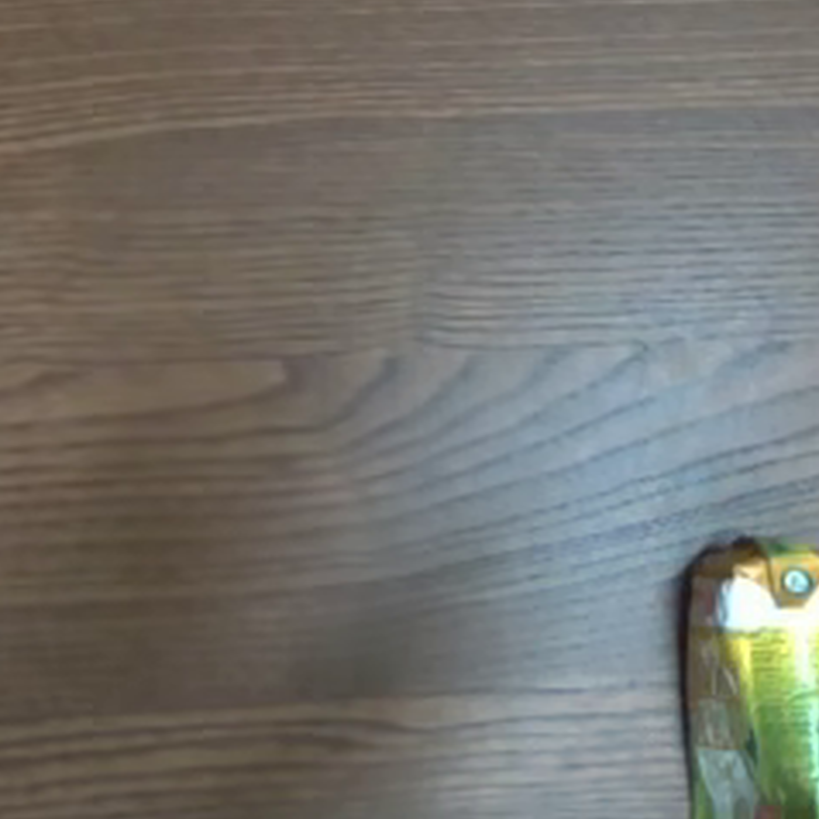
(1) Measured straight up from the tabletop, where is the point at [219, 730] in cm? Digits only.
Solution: 0.0
